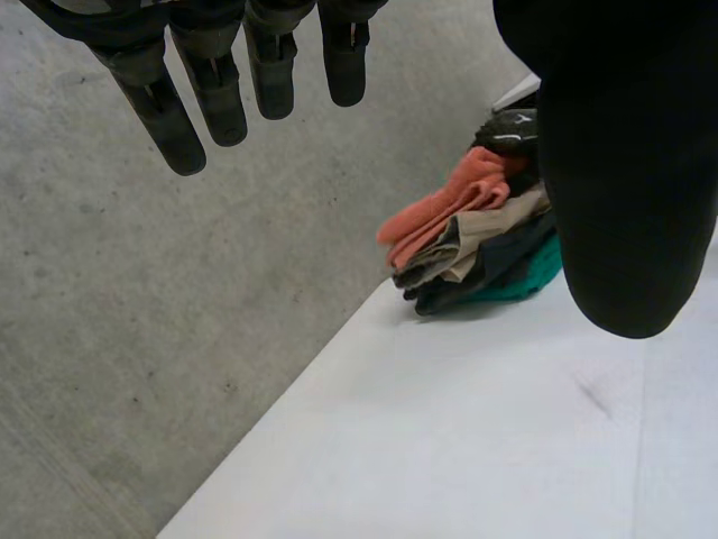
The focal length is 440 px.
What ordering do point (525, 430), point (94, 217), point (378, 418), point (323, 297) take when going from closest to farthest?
point (525, 430) < point (378, 418) < point (94, 217) < point (323, 297)

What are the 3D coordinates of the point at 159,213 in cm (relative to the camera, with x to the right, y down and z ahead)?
(-30.5, -9.1, 66.9)

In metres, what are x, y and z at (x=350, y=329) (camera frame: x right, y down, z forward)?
(-0.018, 0.106, 0.836)

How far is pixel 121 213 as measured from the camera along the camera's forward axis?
62.9 cm

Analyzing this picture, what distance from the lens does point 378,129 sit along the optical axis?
111.3cm

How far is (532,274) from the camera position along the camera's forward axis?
21.82 inches

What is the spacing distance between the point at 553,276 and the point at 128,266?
0.581 m

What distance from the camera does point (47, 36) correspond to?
24.21 inches

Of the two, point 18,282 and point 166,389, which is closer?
point 18,282

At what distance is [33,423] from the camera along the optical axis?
0.507 m

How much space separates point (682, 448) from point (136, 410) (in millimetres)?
596

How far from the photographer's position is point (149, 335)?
0.619 meters

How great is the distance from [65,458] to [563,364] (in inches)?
22.48

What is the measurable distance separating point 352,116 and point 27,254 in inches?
28.97

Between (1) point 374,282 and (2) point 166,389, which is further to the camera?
(1) point 374,282

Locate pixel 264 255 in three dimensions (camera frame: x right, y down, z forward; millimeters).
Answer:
(-171, -32, 787)

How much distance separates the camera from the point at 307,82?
3.180ft

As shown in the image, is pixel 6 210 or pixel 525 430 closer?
pixel 525 430

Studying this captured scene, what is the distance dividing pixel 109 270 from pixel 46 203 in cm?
11.2

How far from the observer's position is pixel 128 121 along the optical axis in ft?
2.187

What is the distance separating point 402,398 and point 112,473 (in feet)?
1.238

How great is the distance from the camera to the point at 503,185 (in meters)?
0.543

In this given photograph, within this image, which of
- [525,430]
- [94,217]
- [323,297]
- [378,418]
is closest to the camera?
[525,430]
